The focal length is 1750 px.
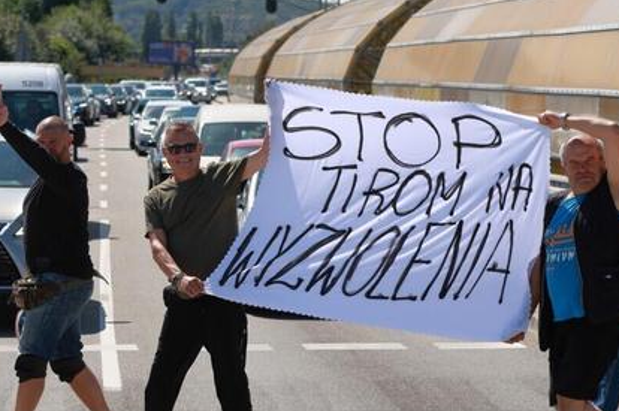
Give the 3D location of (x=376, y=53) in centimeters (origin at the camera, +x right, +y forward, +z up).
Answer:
(179, 4713, 411)

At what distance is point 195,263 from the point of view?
8.92 metres

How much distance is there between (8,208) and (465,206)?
7154 mm

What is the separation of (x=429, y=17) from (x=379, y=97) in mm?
26827

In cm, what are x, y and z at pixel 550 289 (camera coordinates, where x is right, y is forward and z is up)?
(118, 852, -41)

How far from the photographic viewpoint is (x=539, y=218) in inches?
353

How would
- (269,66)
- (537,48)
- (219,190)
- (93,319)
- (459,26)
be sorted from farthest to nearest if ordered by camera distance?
(269,66) → (459,26) → (537,48) → (93,319) → (219,190)

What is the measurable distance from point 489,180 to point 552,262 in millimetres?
709

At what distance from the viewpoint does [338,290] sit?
9.02 m

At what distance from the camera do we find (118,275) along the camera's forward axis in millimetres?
19356

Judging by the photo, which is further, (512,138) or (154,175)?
(154,175)

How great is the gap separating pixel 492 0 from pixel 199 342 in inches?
864

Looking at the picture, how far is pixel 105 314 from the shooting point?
52.9ft

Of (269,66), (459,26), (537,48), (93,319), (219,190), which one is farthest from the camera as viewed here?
(269,66)

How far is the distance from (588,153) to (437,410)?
338cm

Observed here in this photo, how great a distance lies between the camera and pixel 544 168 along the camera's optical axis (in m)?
9.06

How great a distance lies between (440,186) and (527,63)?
16261 millimetres

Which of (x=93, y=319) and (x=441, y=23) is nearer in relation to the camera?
(x=93, y=319)

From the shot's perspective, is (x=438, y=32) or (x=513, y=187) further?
(x=438, y=32)

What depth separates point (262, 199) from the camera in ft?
29.7

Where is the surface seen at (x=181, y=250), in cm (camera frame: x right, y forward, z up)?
(-65, 894, -23)

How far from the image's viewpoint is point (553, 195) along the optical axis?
361 inches

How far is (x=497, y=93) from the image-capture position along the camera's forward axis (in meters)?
26.9
